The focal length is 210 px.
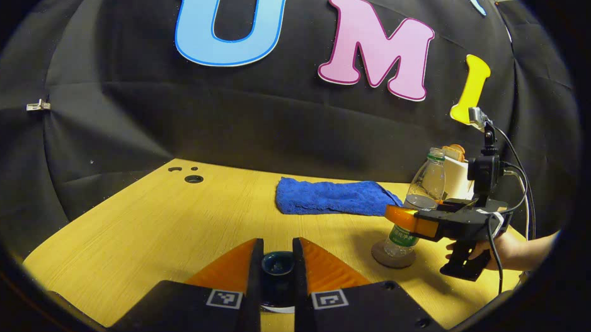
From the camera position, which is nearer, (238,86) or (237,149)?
(238,86)

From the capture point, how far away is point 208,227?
1.120ft

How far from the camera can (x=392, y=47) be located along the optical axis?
407 millimetres

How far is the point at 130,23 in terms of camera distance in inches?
11.33

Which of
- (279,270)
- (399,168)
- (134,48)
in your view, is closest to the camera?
(279,270)

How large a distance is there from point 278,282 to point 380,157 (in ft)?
1.92

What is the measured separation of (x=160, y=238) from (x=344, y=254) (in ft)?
1.06

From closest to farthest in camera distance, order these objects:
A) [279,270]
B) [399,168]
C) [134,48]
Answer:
[279,270] → [134,48] → [399,168]

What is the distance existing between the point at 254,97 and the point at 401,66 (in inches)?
16.58

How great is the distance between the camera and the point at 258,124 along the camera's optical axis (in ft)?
1.74

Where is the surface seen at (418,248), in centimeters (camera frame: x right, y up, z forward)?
(26.0, -20.0, 33.0)

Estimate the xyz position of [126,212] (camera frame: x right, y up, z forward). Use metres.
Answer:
(-0.345, -0.122, 0.300)

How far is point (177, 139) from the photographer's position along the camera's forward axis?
544mm

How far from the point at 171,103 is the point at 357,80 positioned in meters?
0.52

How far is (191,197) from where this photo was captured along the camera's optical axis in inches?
16.99

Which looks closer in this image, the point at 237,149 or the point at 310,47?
the point at 310,47

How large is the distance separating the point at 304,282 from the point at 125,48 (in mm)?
730

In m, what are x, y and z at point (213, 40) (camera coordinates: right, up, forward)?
(-0.197, 0.353, 0.377)

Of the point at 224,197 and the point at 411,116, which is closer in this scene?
the point at 224,197

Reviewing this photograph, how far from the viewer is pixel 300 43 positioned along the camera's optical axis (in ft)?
1.34

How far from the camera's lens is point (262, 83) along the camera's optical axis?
0.46 m

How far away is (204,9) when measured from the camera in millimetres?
319

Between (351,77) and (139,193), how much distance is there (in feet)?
2.08
